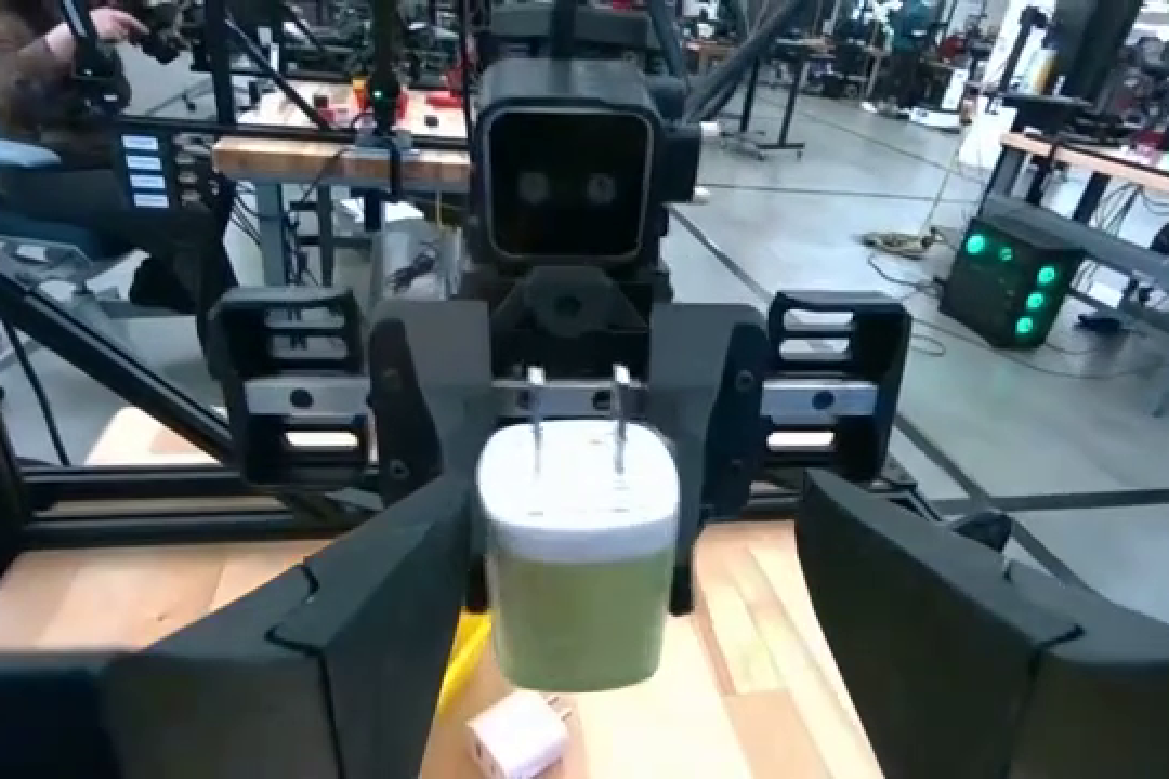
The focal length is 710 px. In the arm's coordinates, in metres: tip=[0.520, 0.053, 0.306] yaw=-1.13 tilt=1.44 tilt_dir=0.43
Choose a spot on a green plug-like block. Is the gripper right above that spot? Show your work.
Green plug-like block: pixel (574, 550)
Spot straight below the gripper: (643, 504)
Offset right in the picture ≈ -0.010 m
Offset up in the picture ≈ -0.013 m
Picture right, in the arm's axes = (cos(yaw), sin(yaw)) = (cos(-1.13), sin(-1.13)) = (0.427, -0.904)
Picture up, in the arm's axes = (-sin(yaw), cos(yaw)) = (0.904, 0.427)
Move = offset right × picture right + offset up × picture up = -0.010 × (0.427, -0.904) + (-0.013) × (0.904, 0.427) = (-0.016, 0.003) m
Goal = tip + move = (0.520, 0.053) + (-0.016, 0.003) = (0.504, 0.056) m
Distance to move = √((-0.016)² + 0.003²) = 0.016 m
Lined up (within 0.02 m)? 0.016 < 0.02, so yes
